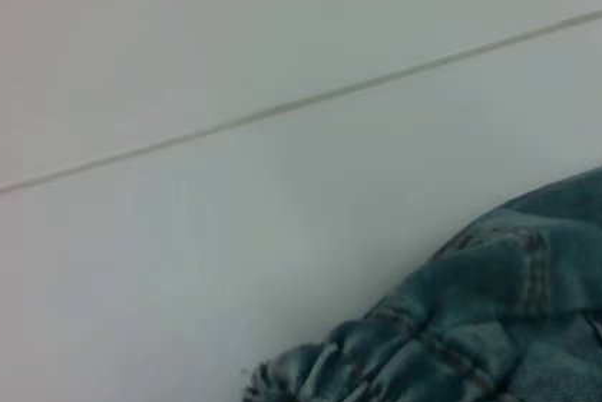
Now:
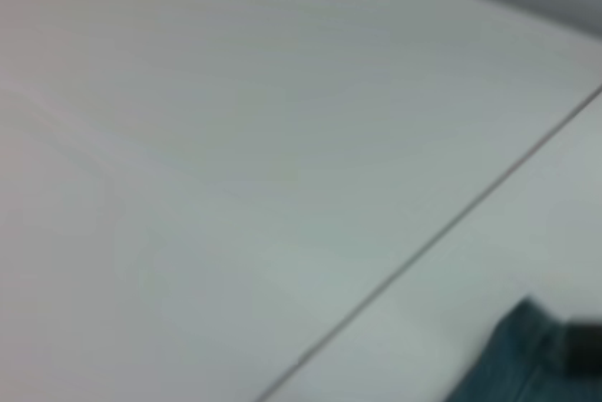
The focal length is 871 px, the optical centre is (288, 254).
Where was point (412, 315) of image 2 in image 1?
out of view
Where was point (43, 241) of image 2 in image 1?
out of view
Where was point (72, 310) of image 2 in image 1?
out of view
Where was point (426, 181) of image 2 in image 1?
out of view
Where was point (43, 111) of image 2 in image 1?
out of view
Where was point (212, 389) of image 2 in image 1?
out of view
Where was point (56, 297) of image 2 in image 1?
out of view
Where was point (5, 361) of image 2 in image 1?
out of view
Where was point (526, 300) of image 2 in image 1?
out of view
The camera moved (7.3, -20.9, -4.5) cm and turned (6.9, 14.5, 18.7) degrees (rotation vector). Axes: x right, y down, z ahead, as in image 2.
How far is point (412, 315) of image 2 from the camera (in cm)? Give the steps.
In image 1: out of view, so can't triangulate
Estimated depth ≈ 57.3 cm
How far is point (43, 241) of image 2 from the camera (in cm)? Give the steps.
In image 1: out of view, so can't triangulate
Estimated depth ≈ 62.3 cm
